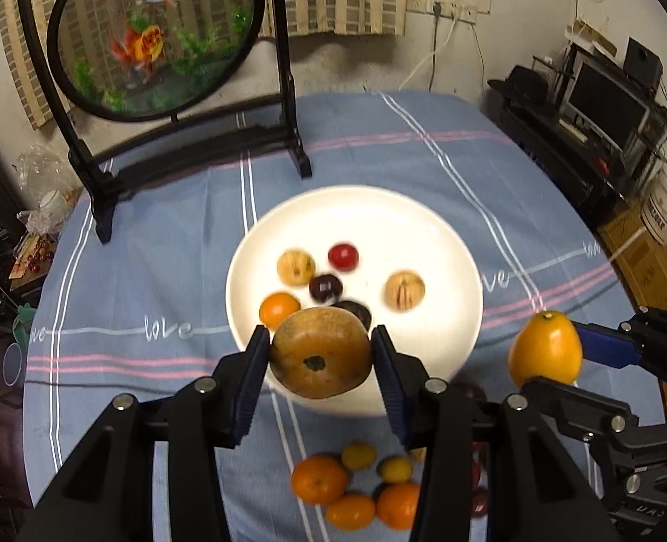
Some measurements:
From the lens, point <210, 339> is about 264 mm away.
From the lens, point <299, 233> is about 320 mm away.
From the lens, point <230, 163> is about 420 mm away.
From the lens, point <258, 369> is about 98 mm away.
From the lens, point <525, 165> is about 419 mm away.
